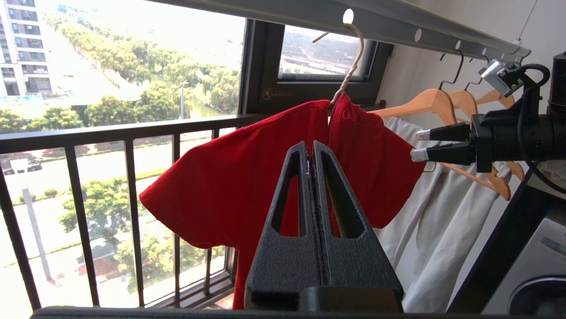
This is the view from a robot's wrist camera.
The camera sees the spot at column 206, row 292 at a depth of 1.3 m.
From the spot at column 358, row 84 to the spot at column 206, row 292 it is 1.2 m.
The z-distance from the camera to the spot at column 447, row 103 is 0.6 m.
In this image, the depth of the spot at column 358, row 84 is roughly 1.4 m.
